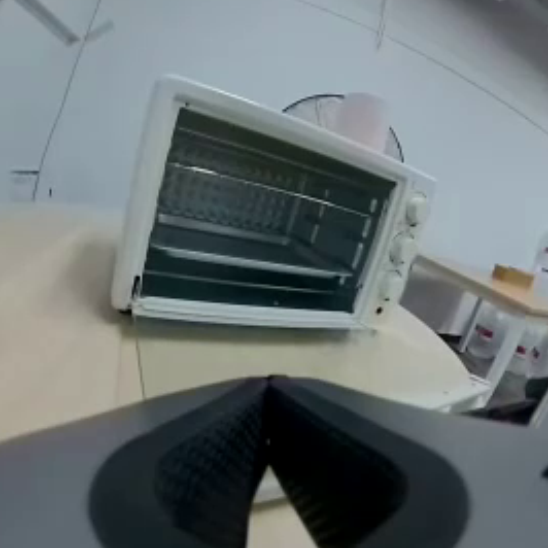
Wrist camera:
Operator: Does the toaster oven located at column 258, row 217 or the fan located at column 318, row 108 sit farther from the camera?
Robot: fan
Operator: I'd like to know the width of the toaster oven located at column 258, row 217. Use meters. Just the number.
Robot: 0.254
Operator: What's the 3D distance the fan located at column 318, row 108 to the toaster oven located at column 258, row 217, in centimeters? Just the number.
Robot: 100.5
